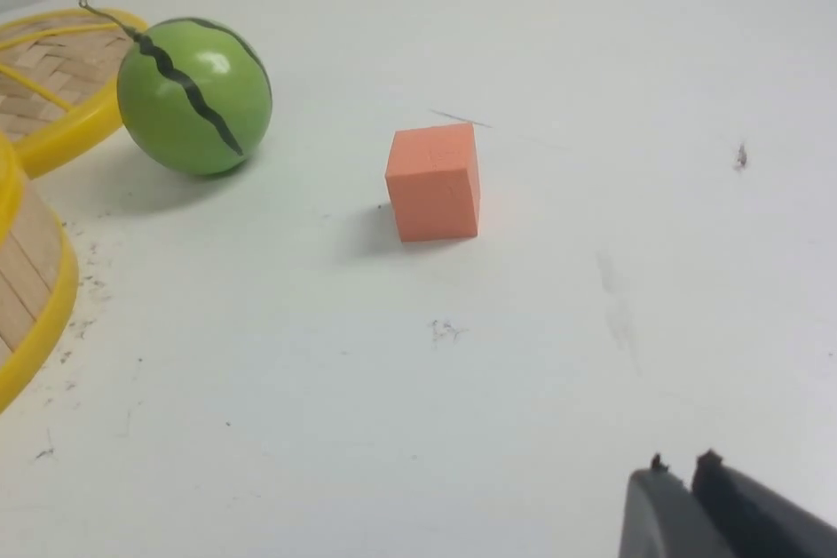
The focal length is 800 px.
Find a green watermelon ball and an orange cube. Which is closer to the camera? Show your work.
Green watermelon ball: pixel (193, 85), depth ≈ 36.7 cm
Orange cube: pixel (430, 170), depth ≈ 31.5 cm
Depths: 31.5 < 36.7
Answer: orange cube
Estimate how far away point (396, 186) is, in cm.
32.3
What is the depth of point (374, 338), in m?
0.31
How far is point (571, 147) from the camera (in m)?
0.36
